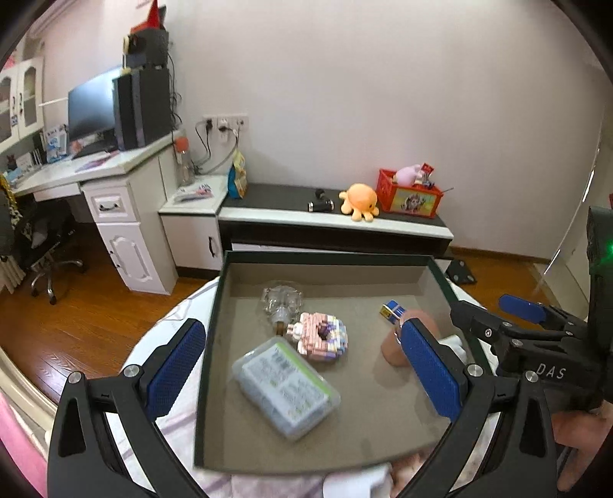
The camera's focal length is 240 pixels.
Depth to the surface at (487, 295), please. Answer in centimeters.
127.9 centimeters
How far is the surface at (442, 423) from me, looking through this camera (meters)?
0.168 meters
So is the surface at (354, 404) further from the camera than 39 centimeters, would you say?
No
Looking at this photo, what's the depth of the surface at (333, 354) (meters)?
0.219 meters
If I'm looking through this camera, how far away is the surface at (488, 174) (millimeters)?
1183 millimeters
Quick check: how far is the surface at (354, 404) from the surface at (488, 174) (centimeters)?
173.7 centimeters
